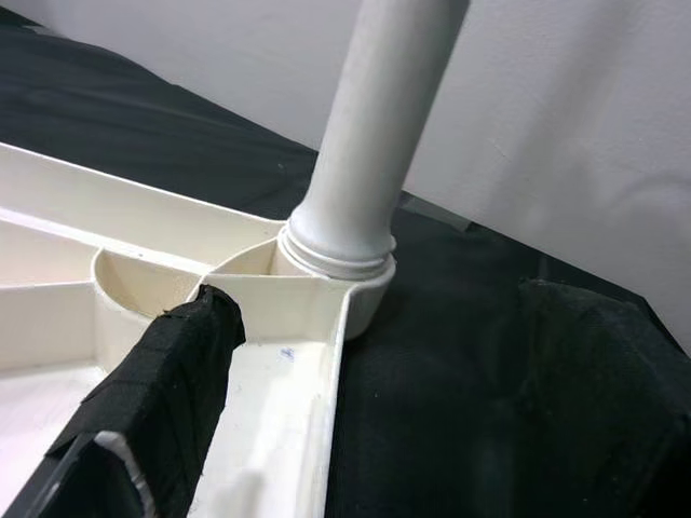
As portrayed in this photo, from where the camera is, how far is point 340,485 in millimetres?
174

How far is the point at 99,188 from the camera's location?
0.230m

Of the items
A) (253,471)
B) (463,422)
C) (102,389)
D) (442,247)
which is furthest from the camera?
(442,247)

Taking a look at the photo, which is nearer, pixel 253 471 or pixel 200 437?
pixel 200 437

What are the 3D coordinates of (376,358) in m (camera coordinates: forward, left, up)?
(0.236, -0.013, -0.052)

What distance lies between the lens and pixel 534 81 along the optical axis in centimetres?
39.1

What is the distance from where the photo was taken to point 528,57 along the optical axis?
0.386 metres

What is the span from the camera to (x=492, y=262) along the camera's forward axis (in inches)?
14.74

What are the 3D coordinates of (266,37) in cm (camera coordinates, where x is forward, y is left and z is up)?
(47.9, 9.3, 24.2)

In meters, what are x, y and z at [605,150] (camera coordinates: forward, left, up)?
(0.390, -0.222, 0.097)

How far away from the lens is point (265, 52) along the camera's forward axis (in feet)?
1.596

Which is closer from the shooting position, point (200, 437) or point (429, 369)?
point (200, 437)

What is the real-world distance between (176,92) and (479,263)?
1.294ft

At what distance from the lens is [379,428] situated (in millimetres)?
199

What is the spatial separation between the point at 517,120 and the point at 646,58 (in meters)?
0.103

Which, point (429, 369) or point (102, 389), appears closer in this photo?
point (102, 389)

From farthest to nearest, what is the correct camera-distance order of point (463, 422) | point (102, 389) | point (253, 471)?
point (463, 422) > point (253, 471) > point (102, 389)

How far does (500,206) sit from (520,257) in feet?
0.210

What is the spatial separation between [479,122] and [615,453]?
1.308ft

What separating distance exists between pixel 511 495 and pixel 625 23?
362 mm

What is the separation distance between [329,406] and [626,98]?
0.370 metres

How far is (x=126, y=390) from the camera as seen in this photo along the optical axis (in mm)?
63

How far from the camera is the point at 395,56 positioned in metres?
0.175
